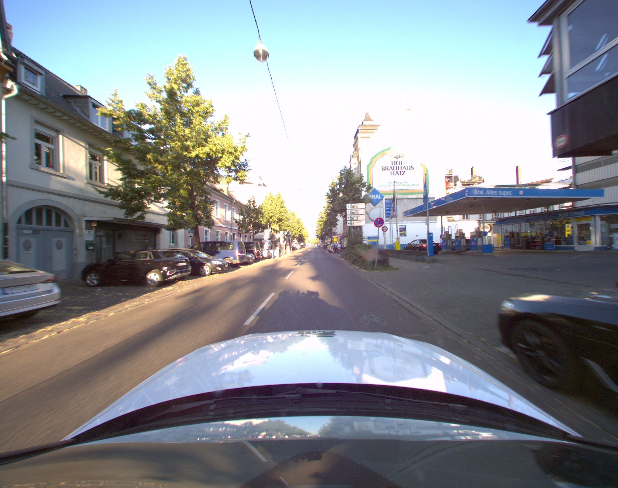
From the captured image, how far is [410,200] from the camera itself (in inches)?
1397

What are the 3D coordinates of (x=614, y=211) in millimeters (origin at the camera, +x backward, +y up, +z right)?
(-16003, 2148, 20842)

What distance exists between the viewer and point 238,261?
54.1ft

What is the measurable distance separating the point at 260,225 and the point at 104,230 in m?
15.6

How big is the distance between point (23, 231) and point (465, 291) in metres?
17.5

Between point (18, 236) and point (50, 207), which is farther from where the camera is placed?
point (50, 207)

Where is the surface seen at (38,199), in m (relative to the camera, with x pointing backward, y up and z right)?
(-10.45, 1.93, -12.40)

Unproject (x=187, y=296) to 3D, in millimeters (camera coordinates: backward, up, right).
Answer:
(-7503, -1720, -4075)

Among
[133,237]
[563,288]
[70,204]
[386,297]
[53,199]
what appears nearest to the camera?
[563,288]

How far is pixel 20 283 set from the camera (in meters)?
4.54

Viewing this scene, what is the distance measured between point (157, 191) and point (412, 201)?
32978 mm

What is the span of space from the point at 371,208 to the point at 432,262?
22.2m

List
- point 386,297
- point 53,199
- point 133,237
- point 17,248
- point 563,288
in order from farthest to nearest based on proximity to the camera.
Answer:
point 133,237 → point 53,199 → point 17,248 → point 386,297 → point 563,288

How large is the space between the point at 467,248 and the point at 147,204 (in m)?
24.0

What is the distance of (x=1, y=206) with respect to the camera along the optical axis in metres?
9.17

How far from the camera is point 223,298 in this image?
6876 mm

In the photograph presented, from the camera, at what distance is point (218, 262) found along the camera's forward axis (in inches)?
502

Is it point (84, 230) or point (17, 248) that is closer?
point (17, 248)

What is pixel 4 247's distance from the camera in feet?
30.2

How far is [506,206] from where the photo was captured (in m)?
20.2

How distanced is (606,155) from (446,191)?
32.6m

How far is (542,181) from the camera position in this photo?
153 feet
